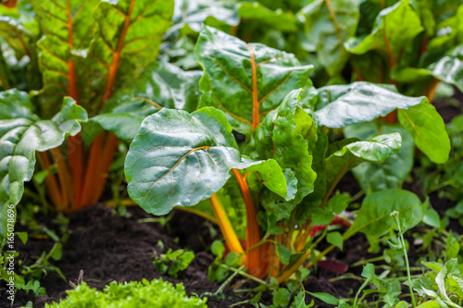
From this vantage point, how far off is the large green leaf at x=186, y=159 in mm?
Approximately 633 millimeters.
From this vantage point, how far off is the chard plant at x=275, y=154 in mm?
Approximately 688 millimeters.
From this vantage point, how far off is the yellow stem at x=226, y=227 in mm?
Approximately 765 millimeters.
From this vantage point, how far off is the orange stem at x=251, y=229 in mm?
Approximately 733 millimeters.
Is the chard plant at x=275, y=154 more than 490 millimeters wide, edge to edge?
No.
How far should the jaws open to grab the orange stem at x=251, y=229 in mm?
Approximately 15 millimeters.
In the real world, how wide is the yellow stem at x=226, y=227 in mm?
Approximately 13 millimeters.
